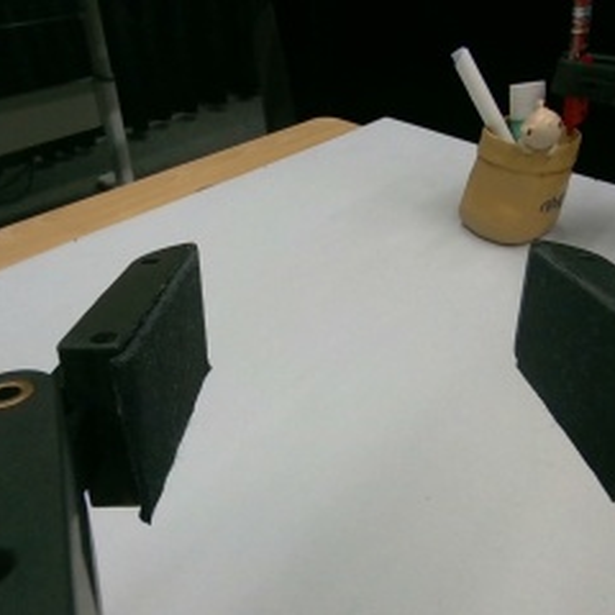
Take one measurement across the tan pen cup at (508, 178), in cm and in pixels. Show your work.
Real span ≈ 6.8 cm
Edge pixels: (473, 168), (561, 194)
Span in the image = √((561 − 473)² + (194 − 168)²) = 92 px
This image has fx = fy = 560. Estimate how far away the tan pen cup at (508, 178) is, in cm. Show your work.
Distance = focal length × real span / span in the image = 560 × 6.8 / 92 = 41.4 cm
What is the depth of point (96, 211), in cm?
50.7
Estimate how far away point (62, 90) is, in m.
1.71
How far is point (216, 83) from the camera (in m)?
2.60
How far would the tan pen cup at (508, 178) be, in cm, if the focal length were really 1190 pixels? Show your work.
Distance = focal length × real span / span in the image = 1190 × 6.8 / 92 = 88.0 cm
